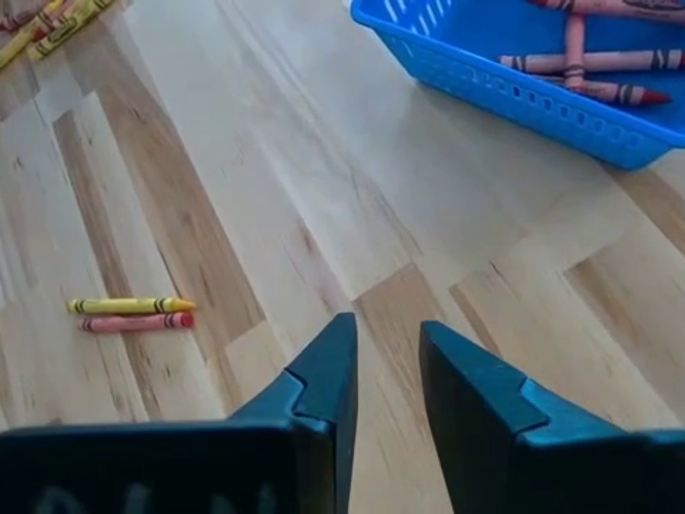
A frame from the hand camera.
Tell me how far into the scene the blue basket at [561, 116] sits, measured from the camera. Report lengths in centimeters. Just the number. 18.7
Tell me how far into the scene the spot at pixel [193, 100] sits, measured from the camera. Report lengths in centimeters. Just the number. 31.0
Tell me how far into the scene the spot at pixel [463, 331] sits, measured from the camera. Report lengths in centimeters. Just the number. 21.4
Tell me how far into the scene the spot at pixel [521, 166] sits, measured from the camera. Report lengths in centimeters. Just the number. 22.3
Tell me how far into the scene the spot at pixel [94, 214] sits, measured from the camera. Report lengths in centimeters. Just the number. 31.4
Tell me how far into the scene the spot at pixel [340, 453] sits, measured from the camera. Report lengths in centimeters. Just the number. 7.2
